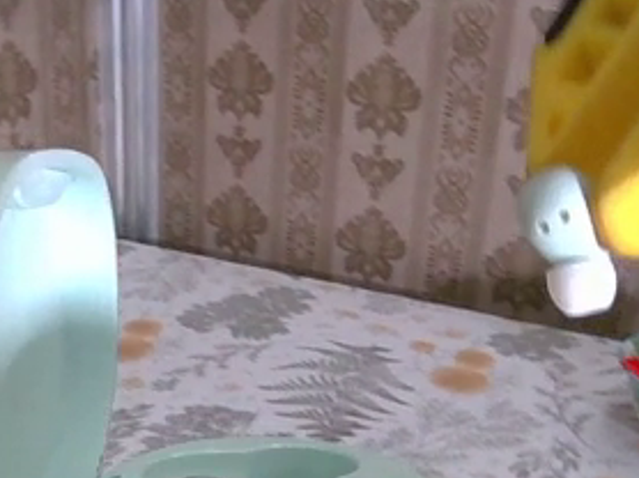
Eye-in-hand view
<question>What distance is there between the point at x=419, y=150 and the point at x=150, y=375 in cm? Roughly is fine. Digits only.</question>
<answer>33</answer>
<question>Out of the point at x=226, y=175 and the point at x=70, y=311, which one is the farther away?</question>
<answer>point at x=226, y=175</answer>
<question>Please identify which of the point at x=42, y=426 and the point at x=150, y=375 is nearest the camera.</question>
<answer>point at x=42, y=426</answer>
